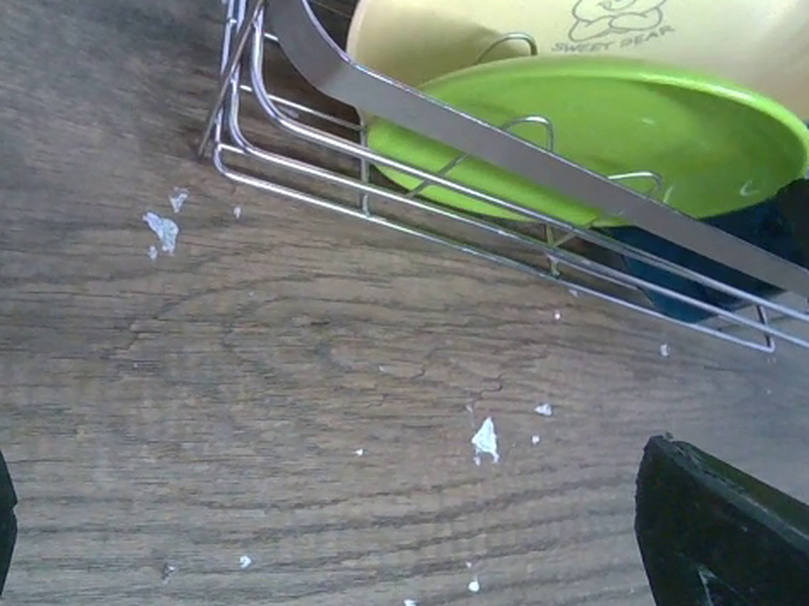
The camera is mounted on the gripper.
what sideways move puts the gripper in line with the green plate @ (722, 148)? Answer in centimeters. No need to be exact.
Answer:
Close to 13 cm right.
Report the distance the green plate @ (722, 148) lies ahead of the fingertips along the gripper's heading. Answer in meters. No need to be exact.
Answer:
0.14 m along the approach axis.
